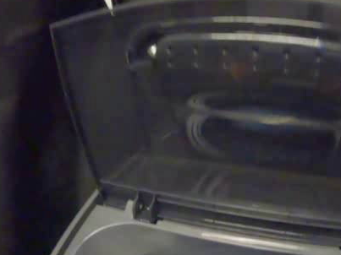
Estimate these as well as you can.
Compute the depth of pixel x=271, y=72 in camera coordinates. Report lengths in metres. Maybe 0.166 metres.
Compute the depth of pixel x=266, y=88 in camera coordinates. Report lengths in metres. Maybe 0.174 metres.
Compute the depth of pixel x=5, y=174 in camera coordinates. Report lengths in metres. Maybe 0.269 metres.
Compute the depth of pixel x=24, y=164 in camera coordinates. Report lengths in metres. Maybe 0.294 metres.
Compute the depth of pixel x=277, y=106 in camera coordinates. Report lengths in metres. Maybe 0.179 metres.
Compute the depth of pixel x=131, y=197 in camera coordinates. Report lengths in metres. Maybe 0.283 metres.
